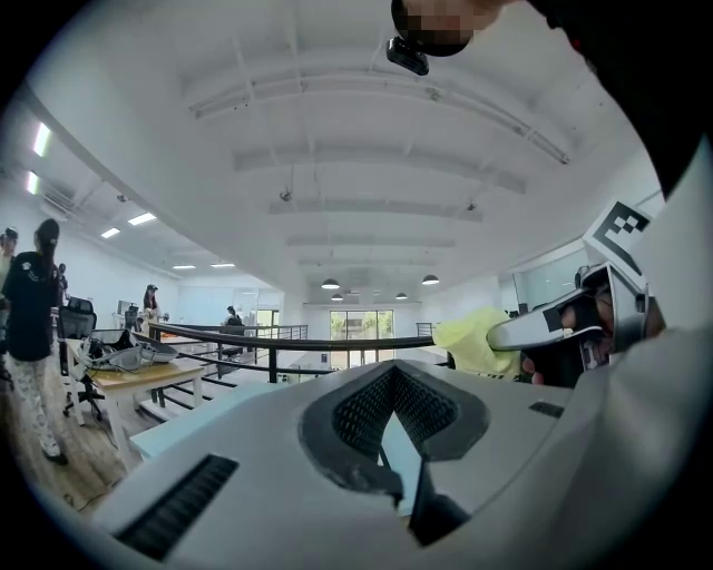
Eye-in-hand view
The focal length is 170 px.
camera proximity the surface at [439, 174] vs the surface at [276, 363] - The surface at [276, 363]
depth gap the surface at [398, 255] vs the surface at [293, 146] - 3.88 m
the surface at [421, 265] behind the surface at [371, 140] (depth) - 4.29 m
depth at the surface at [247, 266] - 3.35 m
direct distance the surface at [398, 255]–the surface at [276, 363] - 5.71 m
